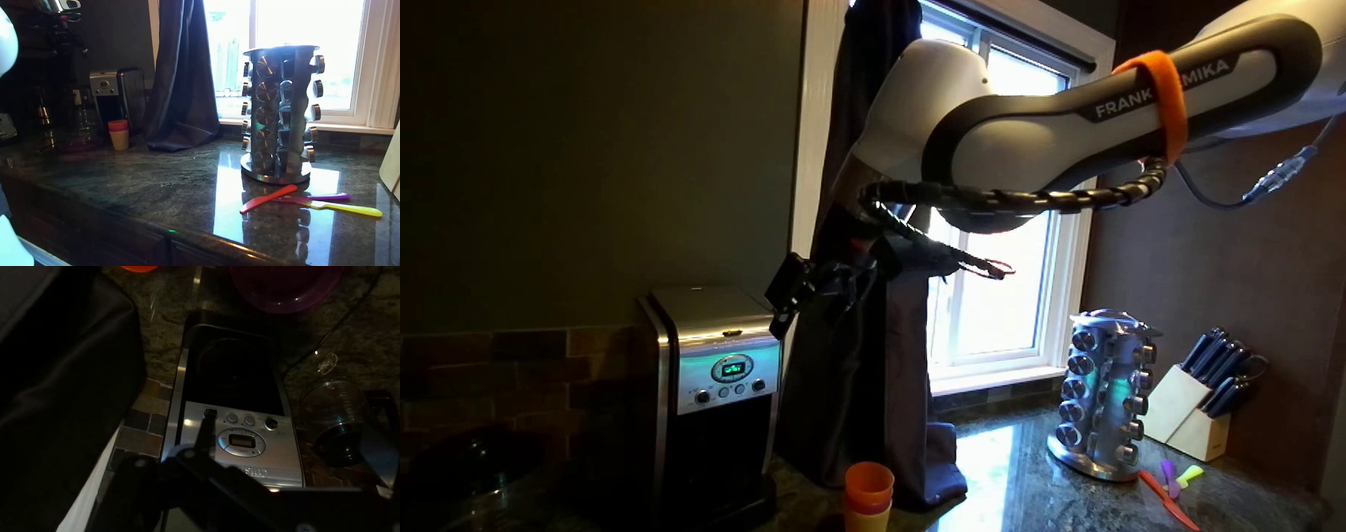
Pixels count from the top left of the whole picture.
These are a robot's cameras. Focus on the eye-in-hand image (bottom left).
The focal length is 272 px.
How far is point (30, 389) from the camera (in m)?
0.373
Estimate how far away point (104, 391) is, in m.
0.486
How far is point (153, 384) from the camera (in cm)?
63.5
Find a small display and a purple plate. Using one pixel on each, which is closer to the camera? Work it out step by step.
Small display: pixel (241, 440), depth ≈ 34.6 cm
Purple plate: pixel (288, 292), depth ≈ 49.3 cm
Comparison: 34.6 < 49.3
Closer to the camera: small display
